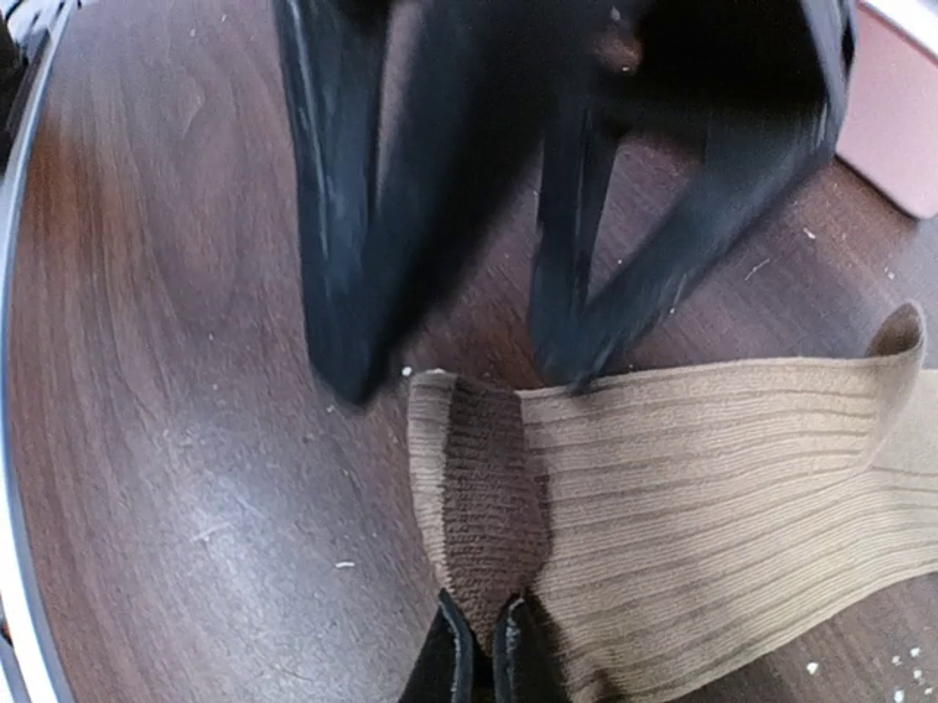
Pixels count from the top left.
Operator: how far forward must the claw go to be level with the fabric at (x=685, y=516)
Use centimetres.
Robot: 1.8 cm
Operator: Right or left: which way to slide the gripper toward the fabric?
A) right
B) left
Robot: A
